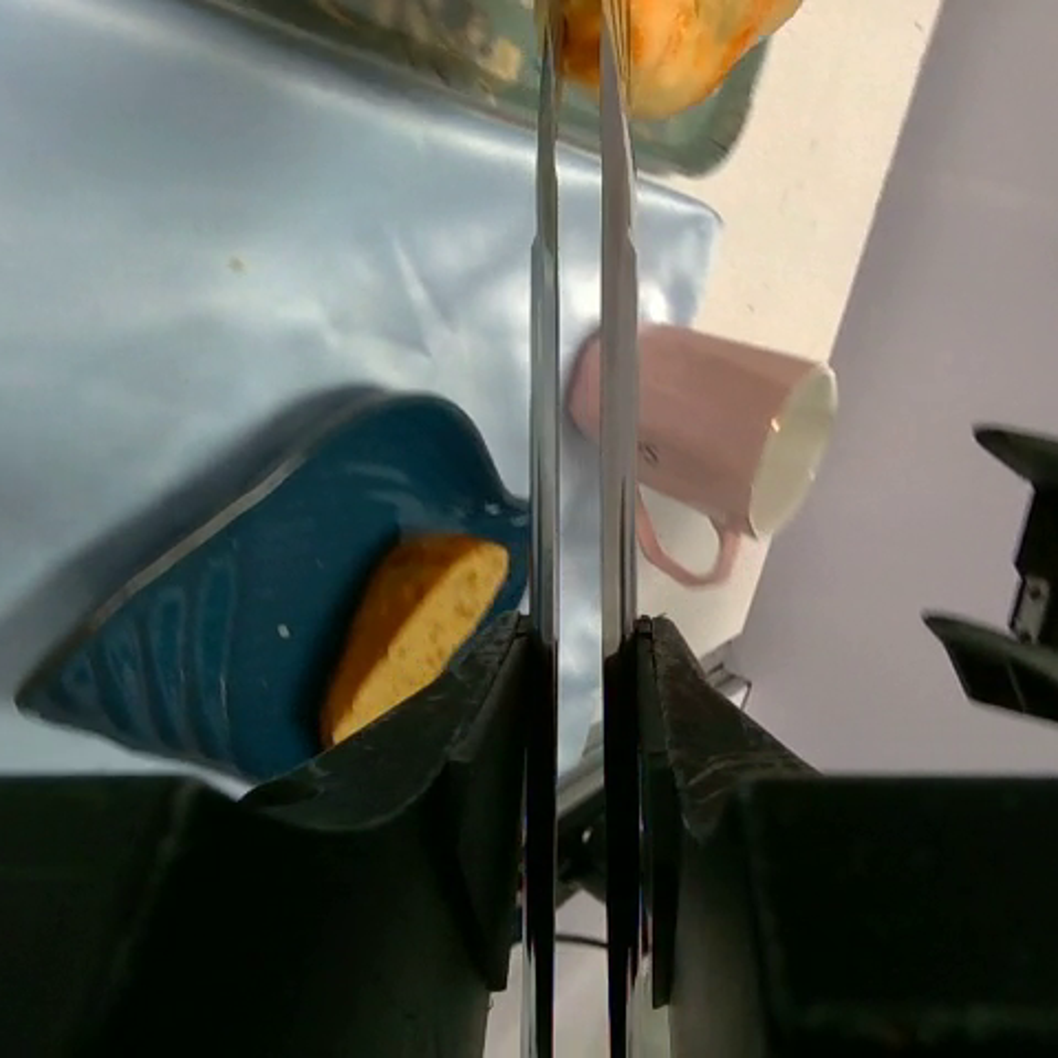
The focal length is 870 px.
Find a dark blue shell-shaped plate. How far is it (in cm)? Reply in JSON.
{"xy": [206, 662], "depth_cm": 27.5}
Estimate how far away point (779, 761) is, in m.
0.079
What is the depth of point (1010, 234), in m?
0.713
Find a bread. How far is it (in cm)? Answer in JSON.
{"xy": [426, 600], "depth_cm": 31.7}
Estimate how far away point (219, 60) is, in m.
0.223
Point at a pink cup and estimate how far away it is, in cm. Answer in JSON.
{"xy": [735, 417], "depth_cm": 37.1}
